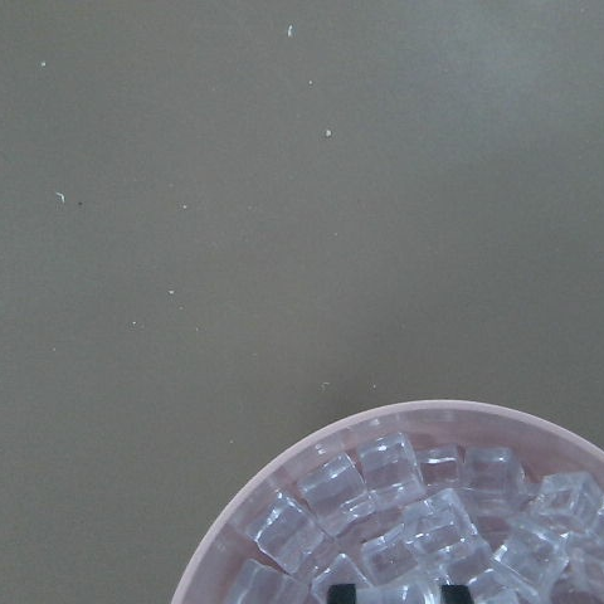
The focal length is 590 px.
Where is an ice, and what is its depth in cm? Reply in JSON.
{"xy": [334, 491], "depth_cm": 23.9}
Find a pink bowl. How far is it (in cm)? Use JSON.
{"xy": [546, 447], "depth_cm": 22.6}
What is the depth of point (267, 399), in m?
0.303
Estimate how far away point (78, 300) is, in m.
0.311
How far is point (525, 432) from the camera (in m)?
0.220
